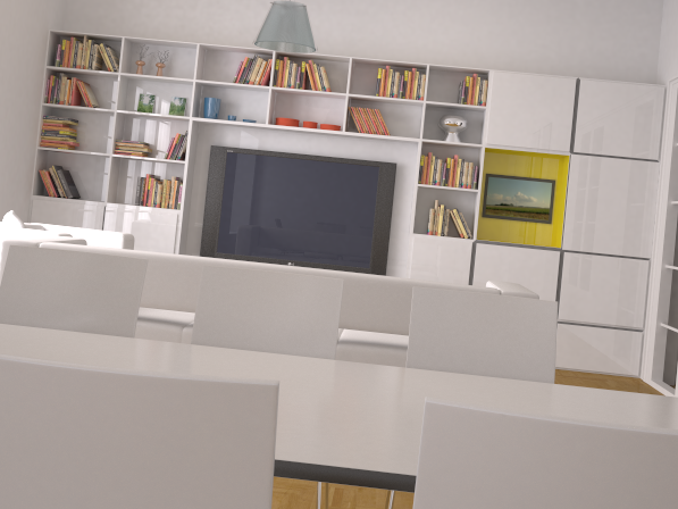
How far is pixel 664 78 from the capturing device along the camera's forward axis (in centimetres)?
853

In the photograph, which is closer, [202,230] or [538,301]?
[538,301]

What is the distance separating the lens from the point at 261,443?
4.36ft

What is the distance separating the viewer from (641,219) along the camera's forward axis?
849cm

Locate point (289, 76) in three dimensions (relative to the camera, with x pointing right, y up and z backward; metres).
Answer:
(-0.44, 1.55, -8.69)

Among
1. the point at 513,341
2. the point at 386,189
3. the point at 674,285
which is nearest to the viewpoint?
the point at 513,341

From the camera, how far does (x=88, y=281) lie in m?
3.39

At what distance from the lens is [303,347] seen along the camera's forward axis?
330cm

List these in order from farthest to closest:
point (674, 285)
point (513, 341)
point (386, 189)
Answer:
point (386, 189), point (674, 285), point (513, 341)

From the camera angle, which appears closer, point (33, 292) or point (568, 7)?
point (33, 292)

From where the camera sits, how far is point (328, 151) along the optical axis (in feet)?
29.3

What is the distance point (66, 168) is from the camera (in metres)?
9.07

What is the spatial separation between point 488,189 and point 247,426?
25.3ft

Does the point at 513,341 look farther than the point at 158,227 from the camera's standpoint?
No

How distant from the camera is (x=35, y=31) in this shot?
8446mm

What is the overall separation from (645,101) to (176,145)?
159 inches

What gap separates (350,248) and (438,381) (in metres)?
6.14

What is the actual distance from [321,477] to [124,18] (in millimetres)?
8006

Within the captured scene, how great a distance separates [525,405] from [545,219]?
6.50 meters

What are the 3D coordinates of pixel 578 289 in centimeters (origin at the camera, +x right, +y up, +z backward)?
(202, -29, -855)

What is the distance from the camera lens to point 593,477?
4.17 ft

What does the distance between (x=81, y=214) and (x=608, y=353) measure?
15.3 feet

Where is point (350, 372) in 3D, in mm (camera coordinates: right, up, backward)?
(31, -315, -2740)
